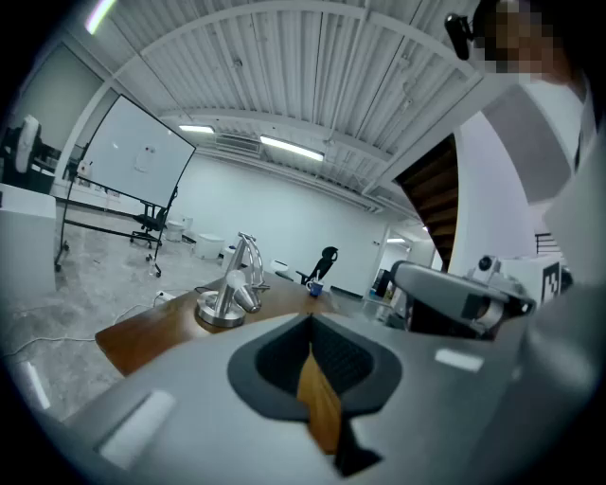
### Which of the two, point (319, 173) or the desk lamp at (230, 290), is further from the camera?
point (319, 173)

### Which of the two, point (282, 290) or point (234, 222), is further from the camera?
point (234, 222)

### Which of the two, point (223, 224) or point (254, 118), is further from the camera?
point (223, 224)

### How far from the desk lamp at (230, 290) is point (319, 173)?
3.26 m

